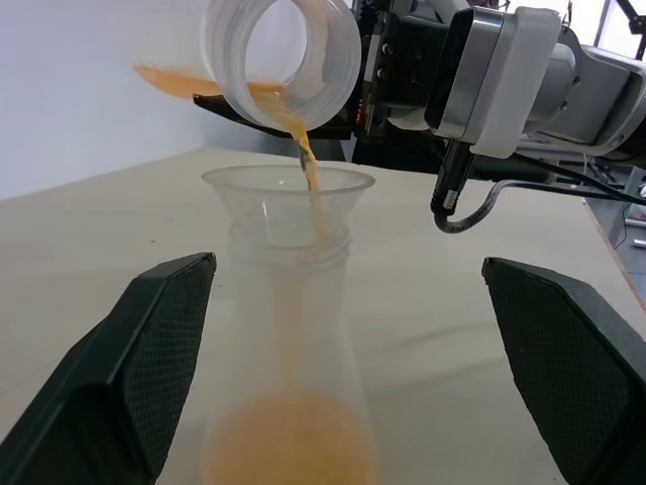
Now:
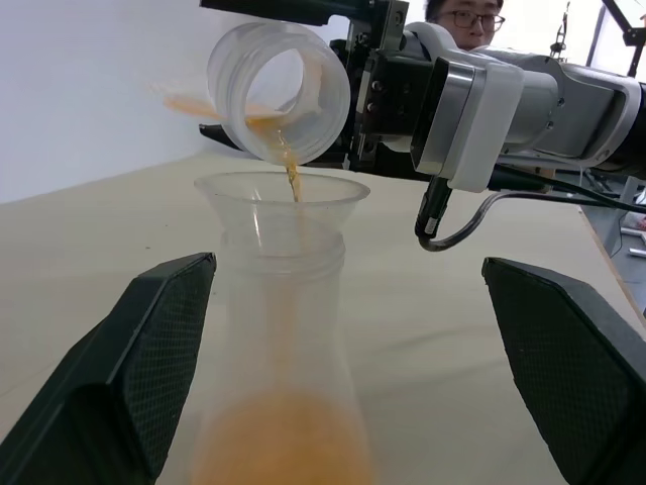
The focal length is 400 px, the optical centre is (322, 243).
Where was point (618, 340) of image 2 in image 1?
on the gripper
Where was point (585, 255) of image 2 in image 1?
[593, 246]
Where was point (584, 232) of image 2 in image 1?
[592, 224]
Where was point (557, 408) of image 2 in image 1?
on the gripper
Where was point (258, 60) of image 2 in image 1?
moved
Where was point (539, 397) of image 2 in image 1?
on the gripper
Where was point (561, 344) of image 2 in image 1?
on the gripper
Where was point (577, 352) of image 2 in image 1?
on the gripper
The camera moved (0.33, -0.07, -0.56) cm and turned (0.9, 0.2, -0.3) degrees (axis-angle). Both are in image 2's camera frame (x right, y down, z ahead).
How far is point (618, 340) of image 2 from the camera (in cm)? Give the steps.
In image 1: it moves with the camera, so can't triangulate
Depth by eye ~ 6.2 cm
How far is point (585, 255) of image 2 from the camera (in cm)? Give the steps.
In image 1: (593, 246)
Lens distortion: small
With the camera's turn undone = (593, 246) rotated by (-0.9, -0.2, 0.3) degrees = (591, 254)
Shift in x = 591 - 585 = 6 px, too small to triangulate
Depth by eye ~ 49.2 cm
